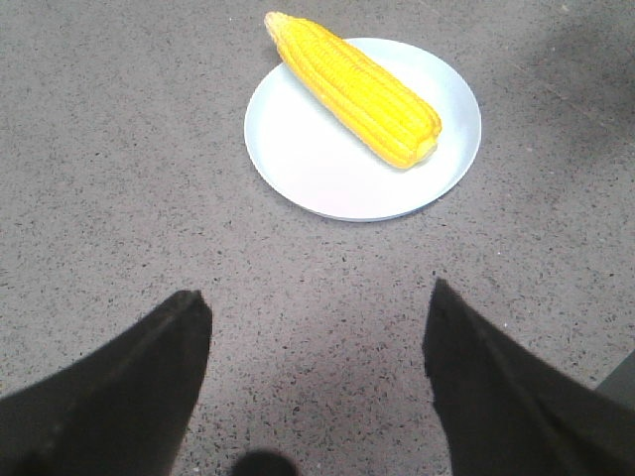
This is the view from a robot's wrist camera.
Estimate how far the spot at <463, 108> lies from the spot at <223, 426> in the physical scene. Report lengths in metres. 0.288 metres
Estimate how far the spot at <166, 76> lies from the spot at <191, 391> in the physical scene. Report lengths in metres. 0.396 metres
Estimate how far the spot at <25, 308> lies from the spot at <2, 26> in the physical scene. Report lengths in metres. 0.333 metres
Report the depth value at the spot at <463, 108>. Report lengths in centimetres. 38.8 centimetres
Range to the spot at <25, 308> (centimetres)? 33.6 centimetres
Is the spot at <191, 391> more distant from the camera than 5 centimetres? Yes
